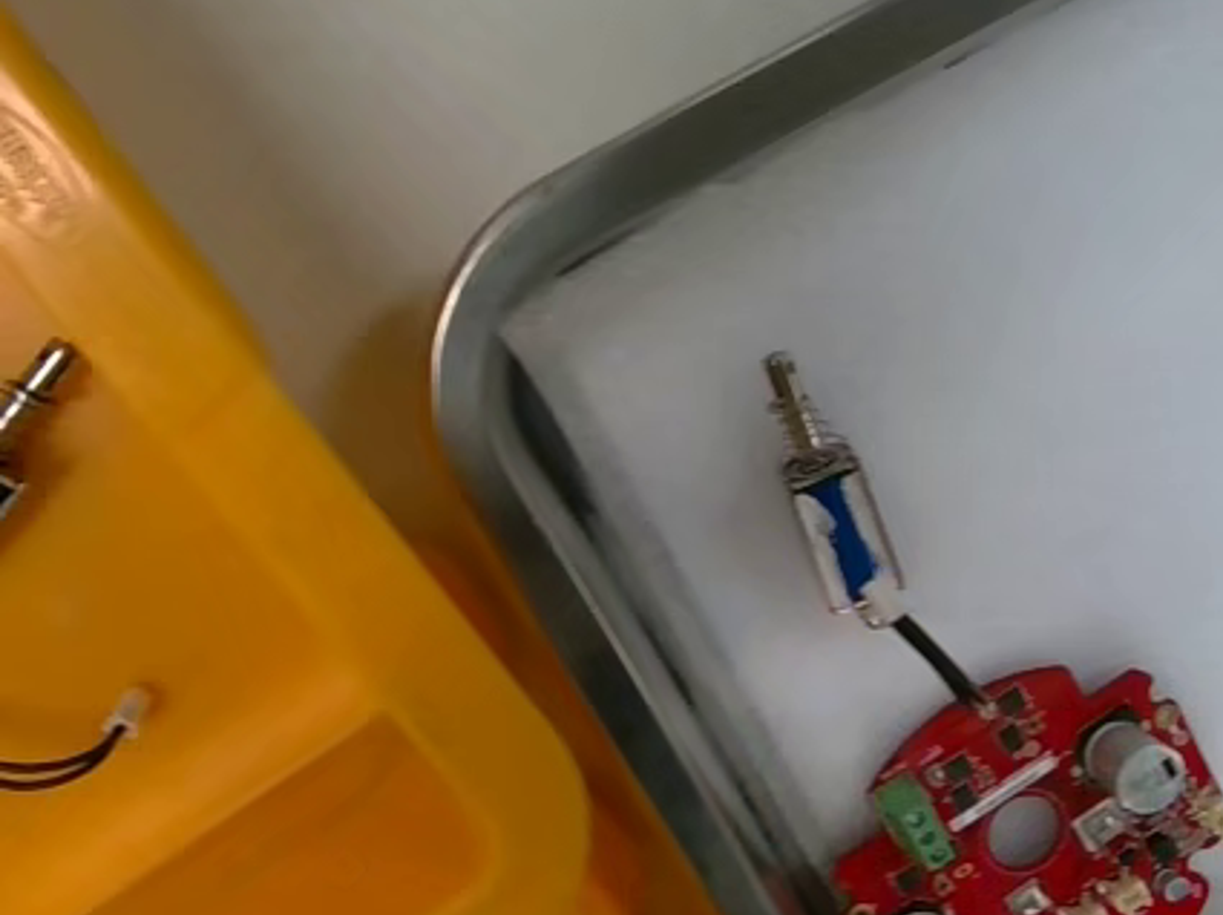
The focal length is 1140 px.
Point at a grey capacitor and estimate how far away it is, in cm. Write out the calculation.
Position in the image: (1138, 772)
Opposite edges: (1109, 792), (1162, 739)
Size in the image = √((1162 - 1109)² + (792 - 739)²) = 75 px
Physical size ≈ 1.6 cm
Depth = focal length · physical size / size in the image = 1140 · 1.6 / 75 = 24.3 cm
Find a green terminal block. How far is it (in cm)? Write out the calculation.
Position in the image: (905, 812)
Opposite edges: (889, 780), (938, 871)
Size in the image = √((938 - 889)² + (871 - 780)²) = 103 px
Physical size ≈ 2.1 cm
Depth = focal length · physical size / size in the image = 1140 · 2.1 / 103 = 23.2 cm
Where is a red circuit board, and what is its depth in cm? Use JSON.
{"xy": [1109, 902], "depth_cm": 26.6}
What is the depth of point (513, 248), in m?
0.18
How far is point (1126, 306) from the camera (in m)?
0.24
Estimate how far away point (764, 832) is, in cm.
24.6
